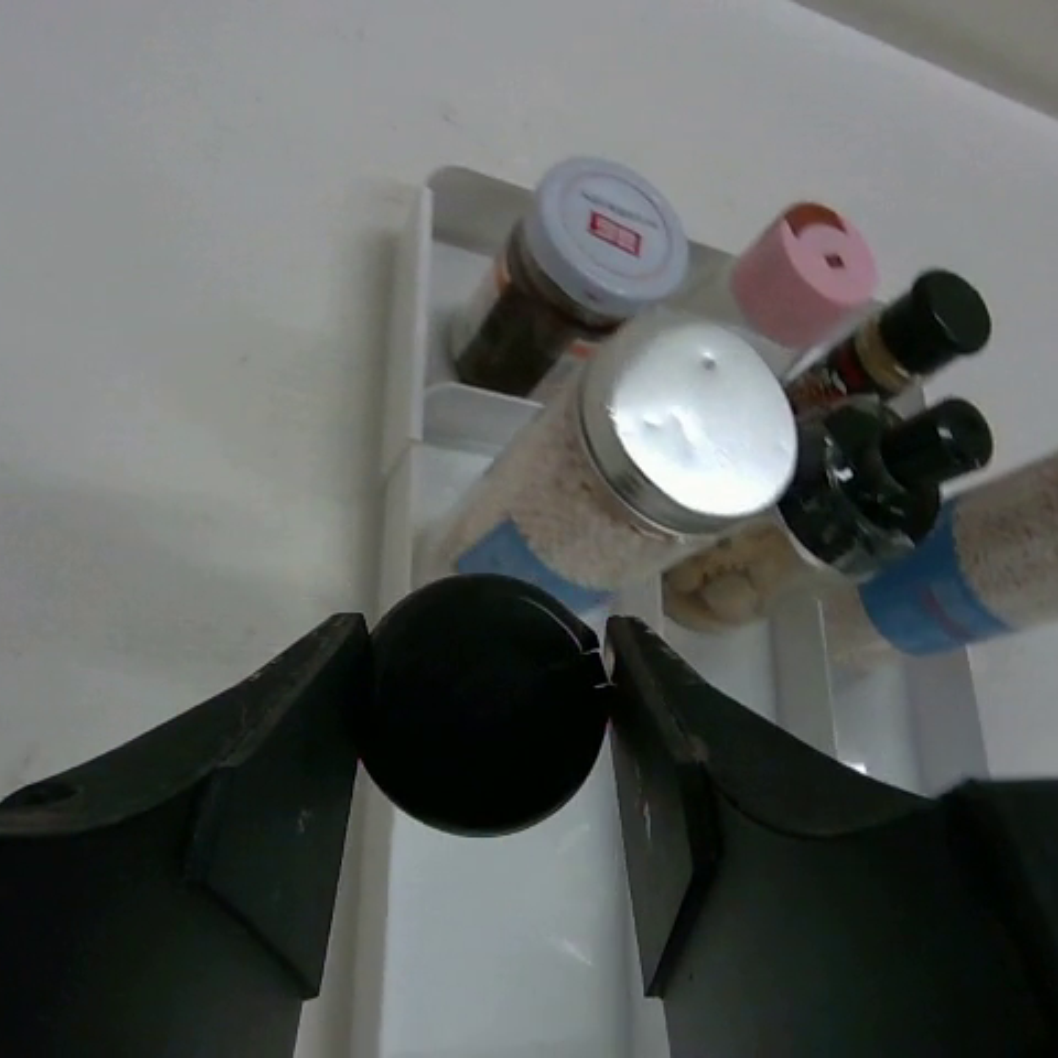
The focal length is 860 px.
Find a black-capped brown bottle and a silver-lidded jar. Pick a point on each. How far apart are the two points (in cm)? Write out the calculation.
Black-capped brown bottle: pixel (933, 325), depth ≈ 34.7 cm
Silver-lidded jar: pixel (668, 446), depth ≈ 20.4 cm
Difference across the image ≈ 14.9 cm
Depth difference = 34.7 − 20.4 = 14.3 cm
Straight-line distance = √(difference across the image² + depth difference²) = √(14.9² + 14.3²) = 20.7 cm
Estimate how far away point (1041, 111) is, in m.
0.71
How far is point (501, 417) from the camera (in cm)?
34.0
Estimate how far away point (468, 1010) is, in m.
0.28
